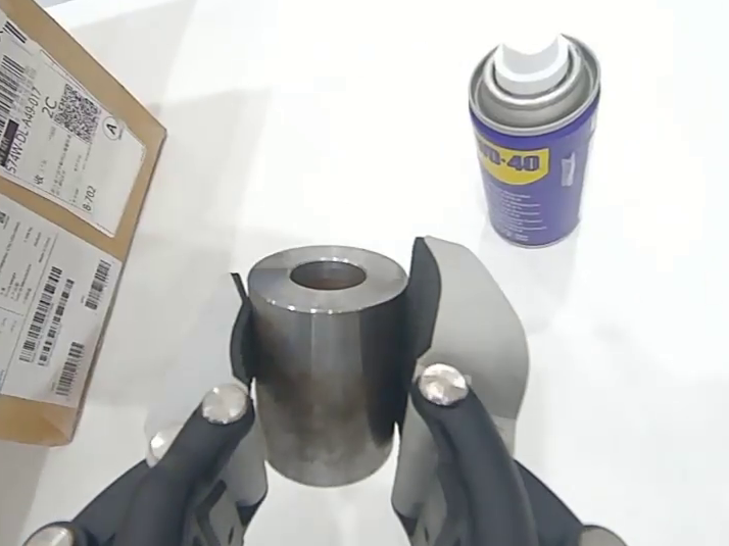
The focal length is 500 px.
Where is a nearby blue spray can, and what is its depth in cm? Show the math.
Pixel: (536, 148)
Endpoints: (474, 138), (592, 138)
Apparent size = 592 − 474 = 118 px
Physical size ≈ 4.2 cm
Distance = focal length × physical size / apparent size = 500 × 4.2 / 118 = 17.8 cm
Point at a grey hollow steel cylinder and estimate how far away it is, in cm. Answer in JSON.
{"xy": [324, 373], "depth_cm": 9.7}
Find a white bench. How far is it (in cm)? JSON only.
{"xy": [679, 434], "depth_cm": 19.1}
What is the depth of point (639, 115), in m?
0.25
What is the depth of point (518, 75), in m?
0.16
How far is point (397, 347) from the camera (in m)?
0.10
